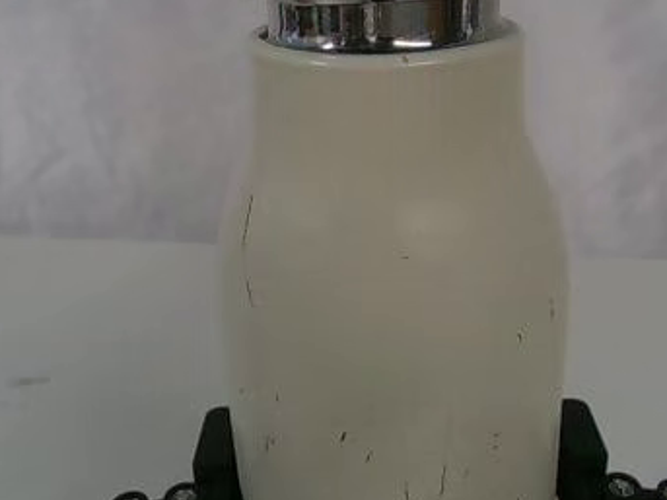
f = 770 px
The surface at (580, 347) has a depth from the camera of 39.4 centimetres.
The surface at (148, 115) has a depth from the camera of 56.8 centimetres.
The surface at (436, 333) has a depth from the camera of 12.4 centimetres.
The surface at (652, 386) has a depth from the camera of 36.2 centimetres.
